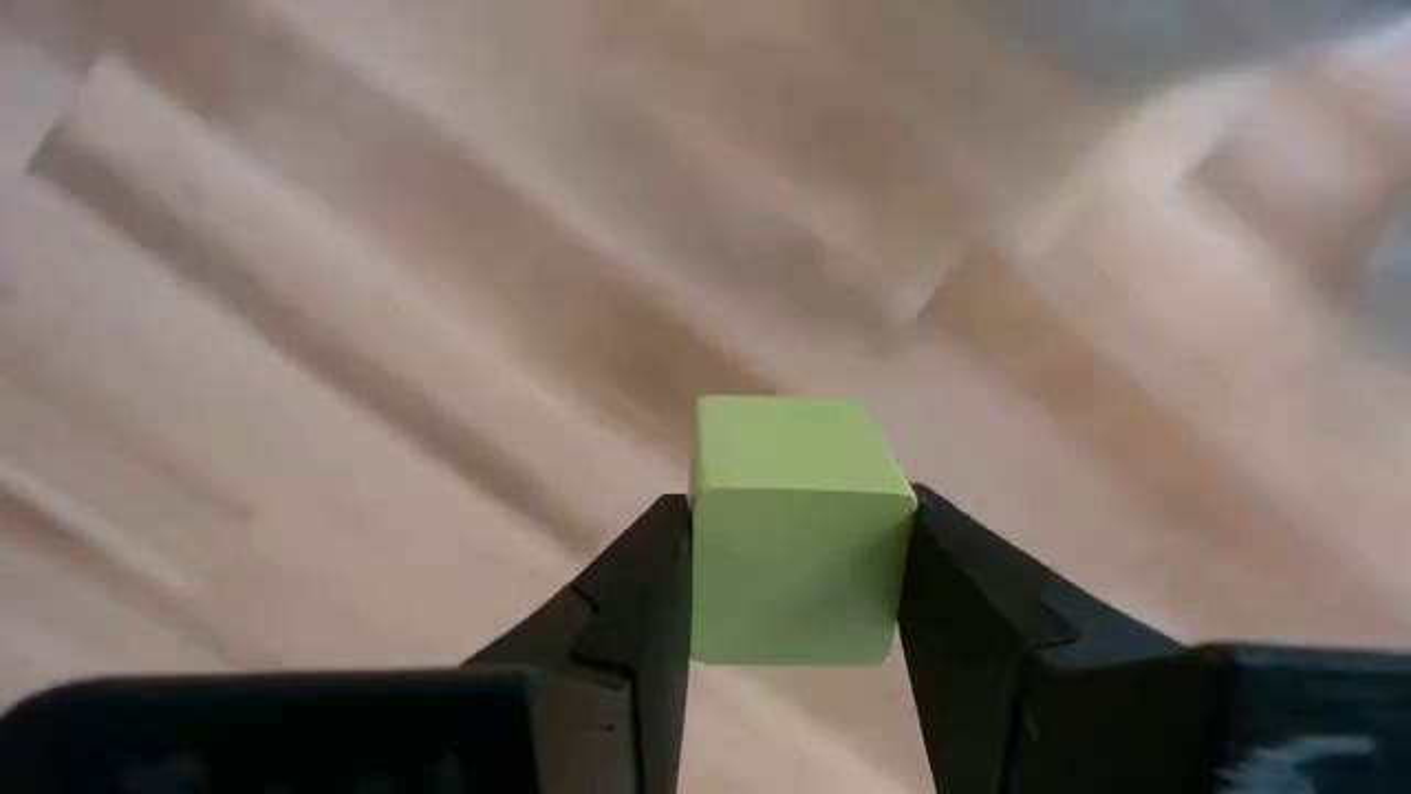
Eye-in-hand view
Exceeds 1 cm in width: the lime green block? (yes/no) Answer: yes
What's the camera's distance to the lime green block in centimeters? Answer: roughly 9.2 cm
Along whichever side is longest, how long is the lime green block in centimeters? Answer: roughly 4.3 cm
